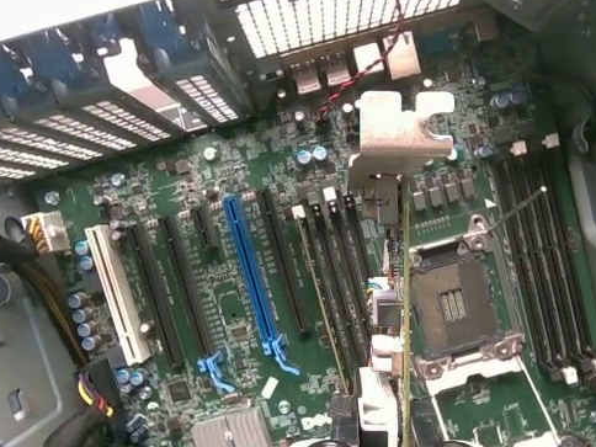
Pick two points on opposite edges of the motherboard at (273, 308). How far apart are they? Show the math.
Real size ≈ 31.7 cm
Endpoints: (87, 350), (580, 239)
Apparent size = sqrt((580 - 87)^2 + (350 - 239)^2) = 505 px
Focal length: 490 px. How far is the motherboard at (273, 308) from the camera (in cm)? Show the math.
Depth = focal length * real size / apparent size = 490 * 31.7 / 505 = 30.8 cm
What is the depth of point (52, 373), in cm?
27.6
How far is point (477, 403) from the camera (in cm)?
31.4
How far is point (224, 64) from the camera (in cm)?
21.1
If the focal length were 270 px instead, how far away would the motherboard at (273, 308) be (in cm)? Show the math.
Depth = focal length * real size / apparent size = 270 * 31.7 / 505 = 16.9 cm
